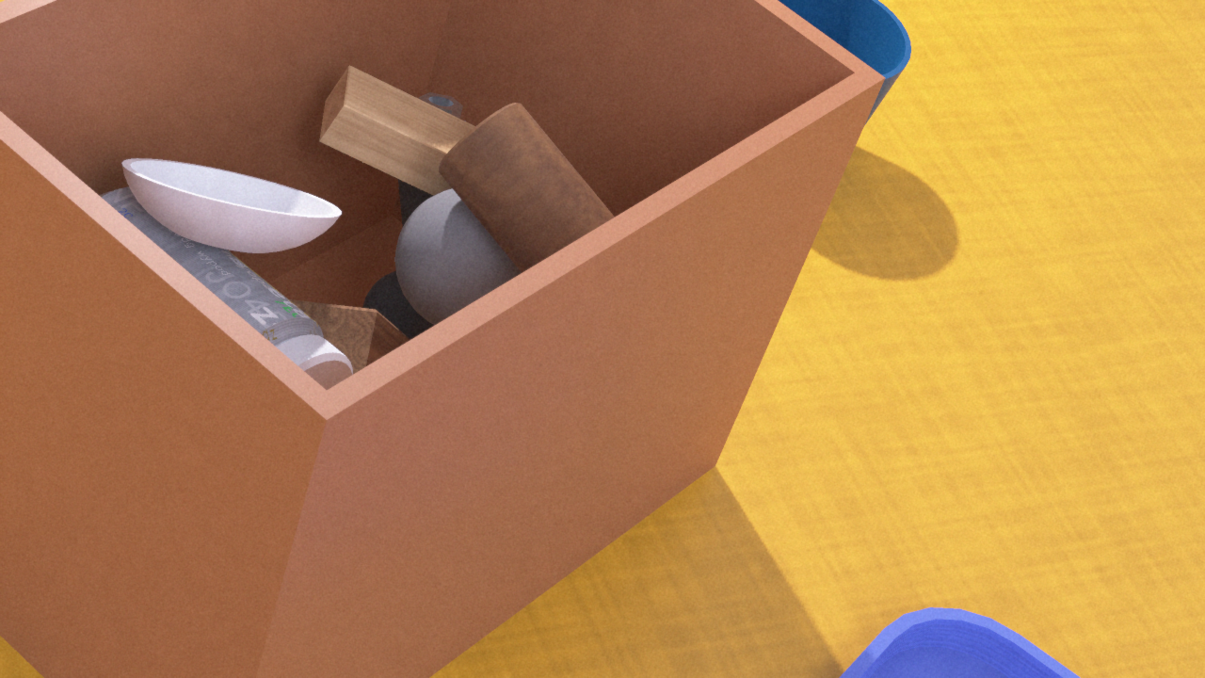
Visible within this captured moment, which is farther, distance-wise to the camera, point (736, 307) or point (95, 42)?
point (736, 307)

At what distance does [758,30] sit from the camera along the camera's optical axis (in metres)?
0.951

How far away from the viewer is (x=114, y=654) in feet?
2.854

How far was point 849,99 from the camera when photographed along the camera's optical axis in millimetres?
917

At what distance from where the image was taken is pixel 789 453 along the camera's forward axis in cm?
109.8

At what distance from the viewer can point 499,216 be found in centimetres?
91.5

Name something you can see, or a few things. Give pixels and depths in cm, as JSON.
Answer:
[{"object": "bowl", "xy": [226, 217], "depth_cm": 85.1}]

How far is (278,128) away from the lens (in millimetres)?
1006

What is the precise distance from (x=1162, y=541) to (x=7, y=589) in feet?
1.699

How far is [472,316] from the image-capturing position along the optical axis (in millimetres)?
781

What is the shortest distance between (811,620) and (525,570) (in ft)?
0.445

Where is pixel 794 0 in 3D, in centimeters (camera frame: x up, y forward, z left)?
(16.8, 123.2, -9.5)

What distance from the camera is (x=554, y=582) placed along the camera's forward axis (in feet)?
3.297

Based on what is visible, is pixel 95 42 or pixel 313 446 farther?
pixel 95 42

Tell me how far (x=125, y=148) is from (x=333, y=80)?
0.118m

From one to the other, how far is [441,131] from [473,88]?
94mm

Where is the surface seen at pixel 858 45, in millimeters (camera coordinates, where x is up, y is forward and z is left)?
(146, 1239, -128)
